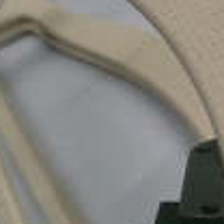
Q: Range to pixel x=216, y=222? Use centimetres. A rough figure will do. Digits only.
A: 7
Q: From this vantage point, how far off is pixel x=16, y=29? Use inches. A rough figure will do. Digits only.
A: 7
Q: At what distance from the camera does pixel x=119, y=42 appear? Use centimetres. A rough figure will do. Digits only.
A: 17
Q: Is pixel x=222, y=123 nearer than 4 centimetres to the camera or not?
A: no
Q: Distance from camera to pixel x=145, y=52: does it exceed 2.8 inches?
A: yes
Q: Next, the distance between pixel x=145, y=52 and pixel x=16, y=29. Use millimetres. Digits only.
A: 48
